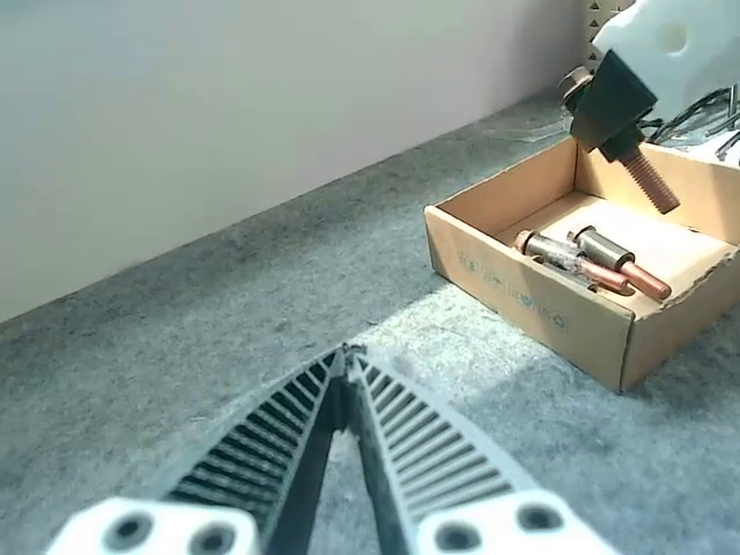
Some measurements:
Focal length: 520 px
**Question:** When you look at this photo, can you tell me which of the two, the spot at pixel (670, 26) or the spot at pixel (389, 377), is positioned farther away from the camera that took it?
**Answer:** The spot at pixel (670, 26), it's more distant.

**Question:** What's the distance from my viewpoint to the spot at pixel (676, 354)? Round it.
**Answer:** About 27 cm.

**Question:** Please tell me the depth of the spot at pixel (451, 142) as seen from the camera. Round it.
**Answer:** Around 55 cm.

